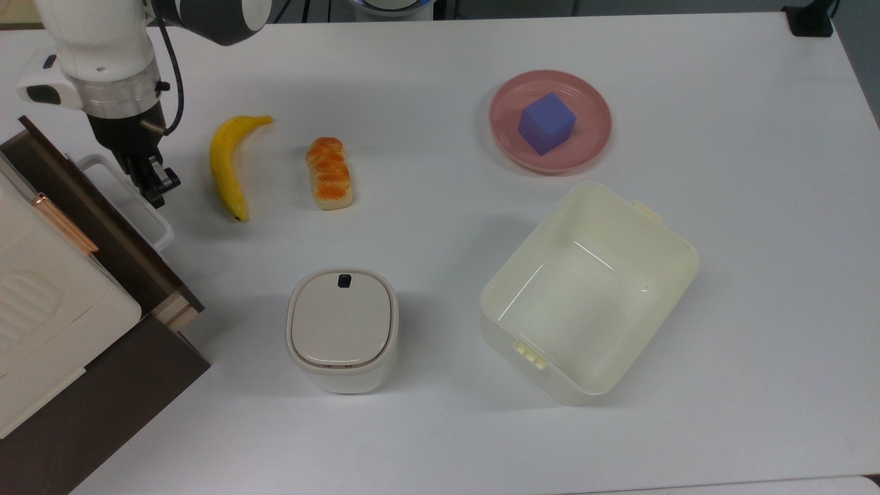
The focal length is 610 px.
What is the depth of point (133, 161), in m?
0.693
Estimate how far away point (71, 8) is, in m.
0.519
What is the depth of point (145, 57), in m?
0.597
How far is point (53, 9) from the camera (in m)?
0.521
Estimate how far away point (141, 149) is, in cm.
66.9
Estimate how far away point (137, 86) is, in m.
0.605
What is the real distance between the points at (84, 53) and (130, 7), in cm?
6.0
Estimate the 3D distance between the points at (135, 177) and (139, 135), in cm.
8.2
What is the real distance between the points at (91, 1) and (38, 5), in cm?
5.2
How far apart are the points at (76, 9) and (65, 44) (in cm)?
4.7
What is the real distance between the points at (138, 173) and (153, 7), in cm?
20.0
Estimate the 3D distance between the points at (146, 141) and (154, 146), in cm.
1.3
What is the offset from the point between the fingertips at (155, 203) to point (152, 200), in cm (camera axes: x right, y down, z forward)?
0.9, -0.2, -2.5
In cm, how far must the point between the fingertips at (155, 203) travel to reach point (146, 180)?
6.4
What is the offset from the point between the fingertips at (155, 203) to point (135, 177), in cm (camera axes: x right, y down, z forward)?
0.9, -2.6, -7.0
